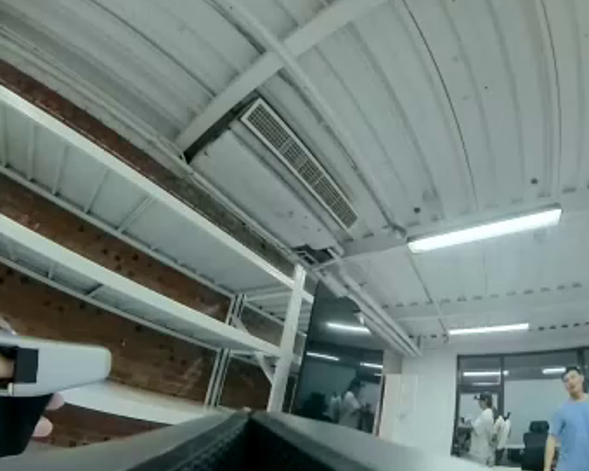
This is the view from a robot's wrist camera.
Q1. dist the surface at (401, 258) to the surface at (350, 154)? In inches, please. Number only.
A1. 59.8

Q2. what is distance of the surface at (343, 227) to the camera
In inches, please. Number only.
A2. 86.3

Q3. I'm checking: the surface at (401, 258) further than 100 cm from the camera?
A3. Yes

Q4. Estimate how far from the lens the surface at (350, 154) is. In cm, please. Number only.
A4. 193.1

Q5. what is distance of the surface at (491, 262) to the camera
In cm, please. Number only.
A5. 267.3

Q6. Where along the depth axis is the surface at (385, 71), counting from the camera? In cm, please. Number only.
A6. 143.8

